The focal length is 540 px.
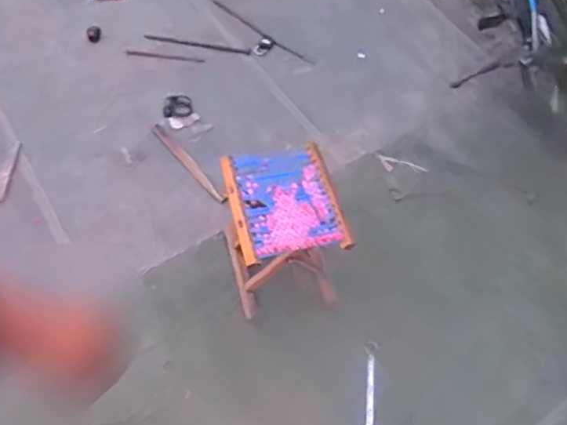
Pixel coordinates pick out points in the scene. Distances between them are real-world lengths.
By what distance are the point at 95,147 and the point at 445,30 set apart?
1.298 m

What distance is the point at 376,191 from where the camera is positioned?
1.581 metres

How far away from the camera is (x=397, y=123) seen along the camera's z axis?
1.751 m

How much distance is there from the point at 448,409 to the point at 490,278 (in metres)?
0.381

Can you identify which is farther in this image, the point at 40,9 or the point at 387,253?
the point at 40,9

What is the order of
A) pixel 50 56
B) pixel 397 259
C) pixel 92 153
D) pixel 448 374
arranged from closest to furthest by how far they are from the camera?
pixel 448 374, pixel 397 259, pixel 92 153, pixel 50 56

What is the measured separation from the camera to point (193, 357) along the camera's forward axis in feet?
4.291

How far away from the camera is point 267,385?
1291 mm

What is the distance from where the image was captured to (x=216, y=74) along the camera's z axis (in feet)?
6.043

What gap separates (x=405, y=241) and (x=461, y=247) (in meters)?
0.161

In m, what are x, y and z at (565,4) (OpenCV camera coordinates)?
(0.773, -0.571, 1.510)

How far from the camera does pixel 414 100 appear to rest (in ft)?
5.919

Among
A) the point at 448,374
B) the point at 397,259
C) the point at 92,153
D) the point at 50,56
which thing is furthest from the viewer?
the point at 50,56

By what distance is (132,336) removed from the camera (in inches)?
52.84

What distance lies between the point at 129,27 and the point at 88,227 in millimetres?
829

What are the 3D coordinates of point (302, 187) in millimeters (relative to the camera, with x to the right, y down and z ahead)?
(44, -57, 1261)

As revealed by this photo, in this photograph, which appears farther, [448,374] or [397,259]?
[397,259]

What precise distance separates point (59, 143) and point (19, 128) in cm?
12.9

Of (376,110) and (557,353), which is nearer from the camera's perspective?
(557,353)

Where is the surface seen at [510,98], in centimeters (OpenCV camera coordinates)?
(74.3, -37.3, 179.3)

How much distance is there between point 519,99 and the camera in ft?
5.840

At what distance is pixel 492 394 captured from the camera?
4.122 ft

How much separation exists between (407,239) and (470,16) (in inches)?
41.56
